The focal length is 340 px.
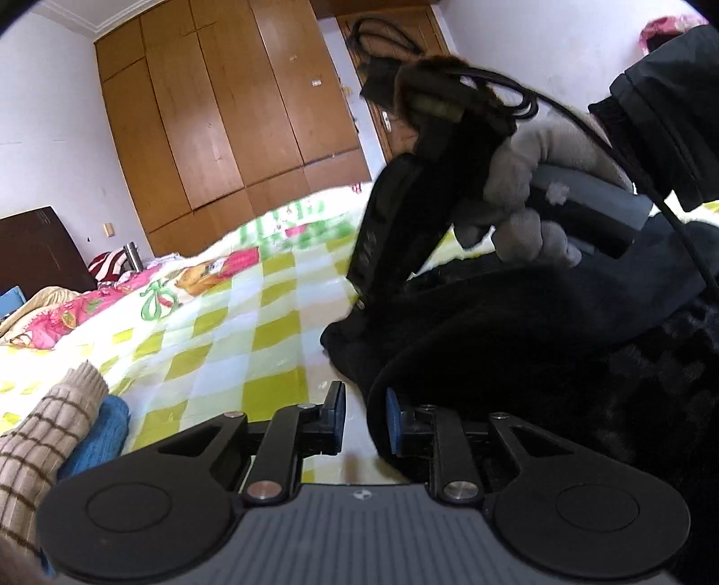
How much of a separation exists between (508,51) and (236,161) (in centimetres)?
216.7

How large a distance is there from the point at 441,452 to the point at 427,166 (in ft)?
0.448

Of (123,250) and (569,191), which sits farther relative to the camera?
(123,250)

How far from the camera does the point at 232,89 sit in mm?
1773

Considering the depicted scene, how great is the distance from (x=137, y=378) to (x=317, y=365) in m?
0.253

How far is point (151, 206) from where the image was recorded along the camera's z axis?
1.968 metres

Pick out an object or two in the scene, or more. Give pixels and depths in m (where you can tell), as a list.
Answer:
- black garment [516, 341]
- beige striped knit [40, 432]
- yellow-green checked sheet [215, 360]: 0.324 m
- blue knit [104, 432]: 0.206 m

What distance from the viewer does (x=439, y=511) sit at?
0.179ft

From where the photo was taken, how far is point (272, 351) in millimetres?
310

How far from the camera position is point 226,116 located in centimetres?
184.3

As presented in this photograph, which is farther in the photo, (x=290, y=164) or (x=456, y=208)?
(x=290, y=164)

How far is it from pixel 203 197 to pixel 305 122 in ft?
2.833

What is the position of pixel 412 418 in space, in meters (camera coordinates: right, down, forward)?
(0.016, 0.034, 0.105)

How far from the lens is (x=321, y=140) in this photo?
6.724 feet

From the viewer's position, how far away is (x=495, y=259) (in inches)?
13.12

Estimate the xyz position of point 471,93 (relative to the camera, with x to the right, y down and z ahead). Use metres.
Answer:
(0.054, -0.109, 0.134)

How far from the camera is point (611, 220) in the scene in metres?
0.147

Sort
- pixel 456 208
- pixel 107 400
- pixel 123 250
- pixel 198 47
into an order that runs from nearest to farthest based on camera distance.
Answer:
pixel 456 208 < pixel 107 400 < pixel 123 250 < pixel 198 47
